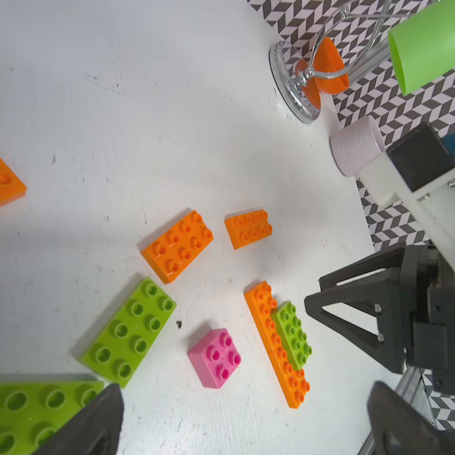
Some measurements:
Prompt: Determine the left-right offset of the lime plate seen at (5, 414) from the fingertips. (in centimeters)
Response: left by 10.7cm

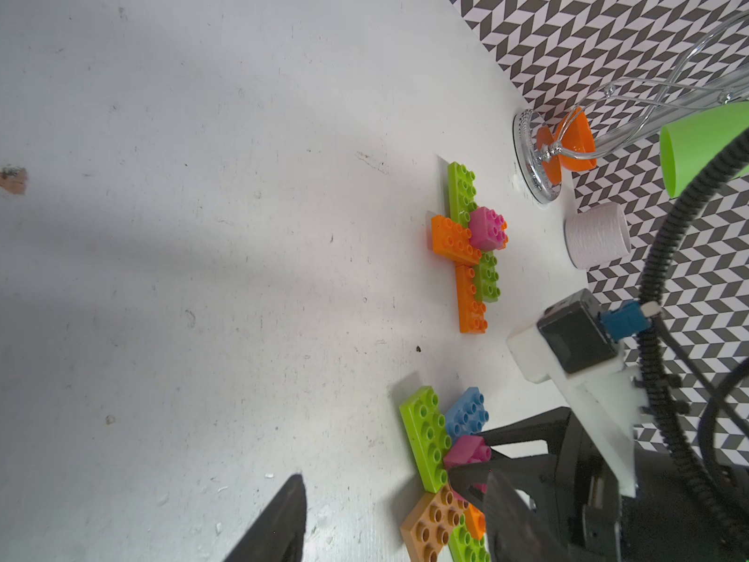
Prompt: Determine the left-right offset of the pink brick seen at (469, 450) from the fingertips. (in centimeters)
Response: right by 6.8cm

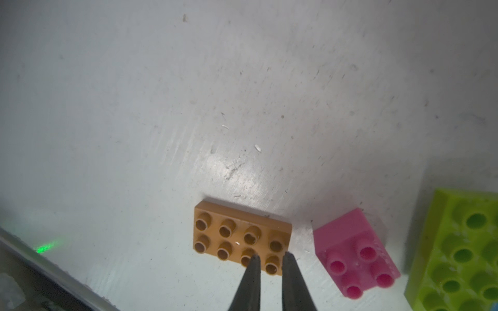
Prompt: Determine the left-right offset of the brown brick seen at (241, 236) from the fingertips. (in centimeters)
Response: left by 1.3cm

